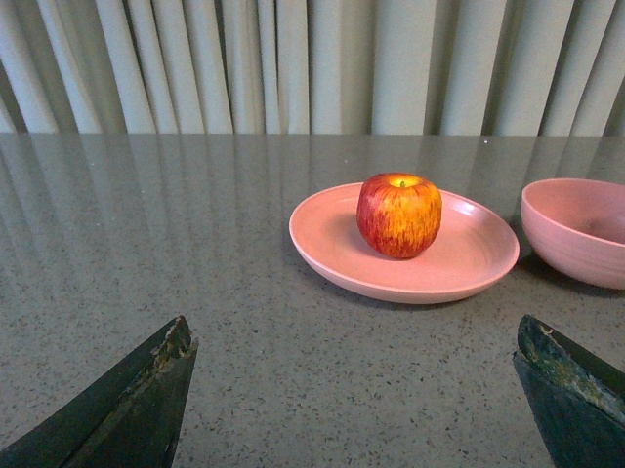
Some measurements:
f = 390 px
Input: Suppose the deep pink bowl @ [577, 235] gets flicked horizontally so it crosses the whole picture before leaving. Does it go right or left?
A) left
B) right
Output: A)
Input: Which half of the frame is the worse place to drop a tool that must not touch the part of the deep pink bowl @ [577, 235], left or right?
A) left
B) right
Output: B)
